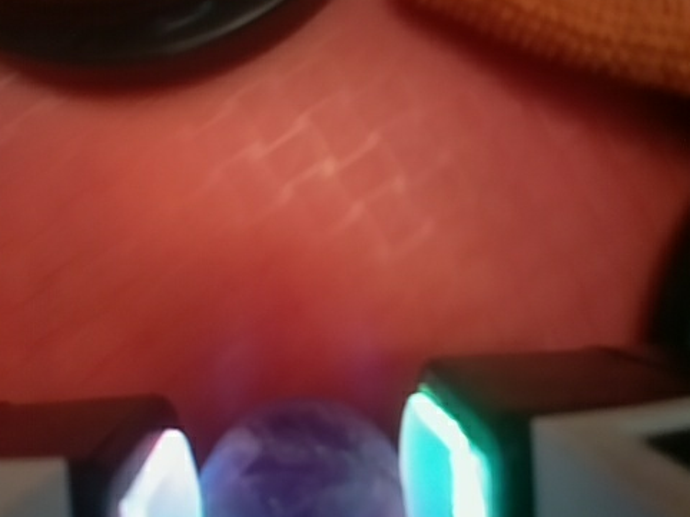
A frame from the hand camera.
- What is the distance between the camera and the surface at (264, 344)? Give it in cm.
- 7 centimeters.
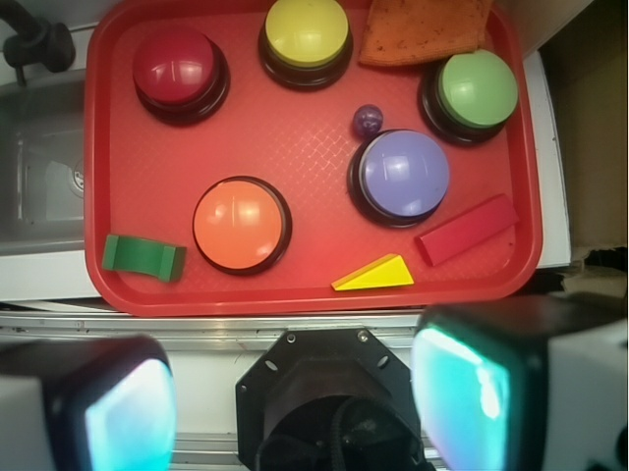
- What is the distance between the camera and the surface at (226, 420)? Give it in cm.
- 29 centimeters.
